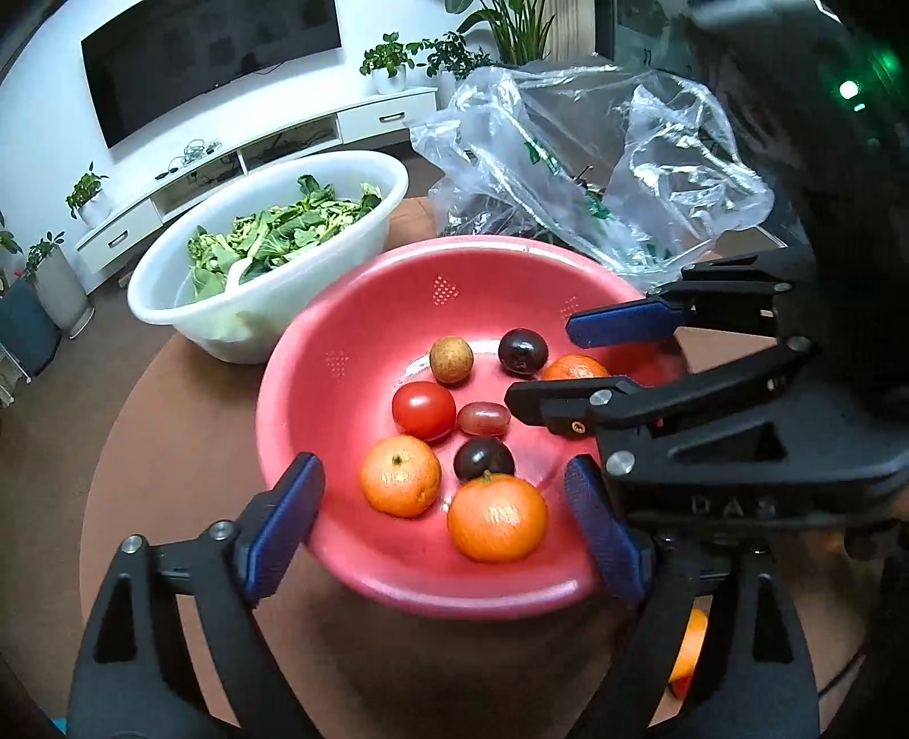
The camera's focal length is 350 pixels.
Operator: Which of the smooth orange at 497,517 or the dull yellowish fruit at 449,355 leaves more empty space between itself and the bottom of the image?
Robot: the dull yellowish fruit
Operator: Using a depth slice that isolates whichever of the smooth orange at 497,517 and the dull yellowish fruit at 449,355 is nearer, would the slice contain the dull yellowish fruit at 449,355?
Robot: no
